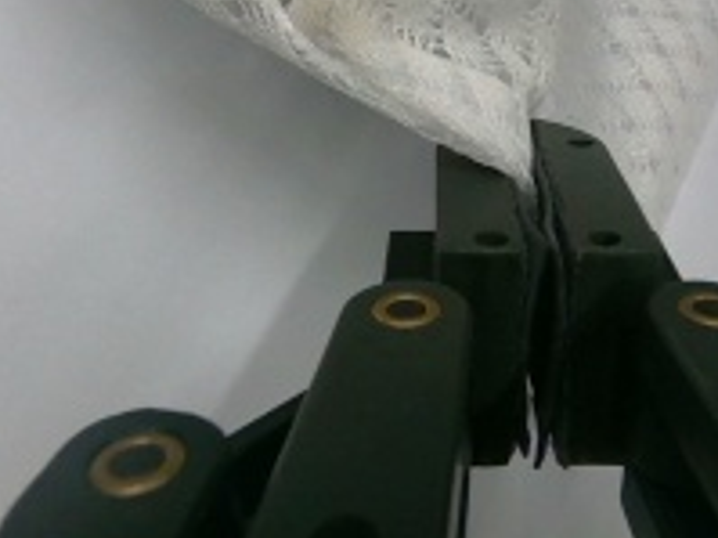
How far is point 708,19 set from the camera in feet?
0.410

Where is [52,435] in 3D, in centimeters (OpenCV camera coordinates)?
(-3.7, 2.0, 10.2)

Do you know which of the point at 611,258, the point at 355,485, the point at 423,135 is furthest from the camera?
the point at 423,135

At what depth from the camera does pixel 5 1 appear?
0.117 meters

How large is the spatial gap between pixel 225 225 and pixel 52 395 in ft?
0.099

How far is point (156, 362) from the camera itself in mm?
106

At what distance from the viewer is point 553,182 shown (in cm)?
9.1

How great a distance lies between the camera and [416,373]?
0.219 ft

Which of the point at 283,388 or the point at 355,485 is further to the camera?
the point at 283,388

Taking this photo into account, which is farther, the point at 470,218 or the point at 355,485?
the point at 470,218

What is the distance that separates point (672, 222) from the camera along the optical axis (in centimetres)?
11.7

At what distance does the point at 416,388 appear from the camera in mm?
65

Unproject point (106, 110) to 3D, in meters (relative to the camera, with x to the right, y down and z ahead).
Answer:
(-0.035, -0.022, 0.114)

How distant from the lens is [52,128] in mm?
113

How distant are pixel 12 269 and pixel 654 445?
0.269ft

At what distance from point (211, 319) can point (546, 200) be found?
0.155ft
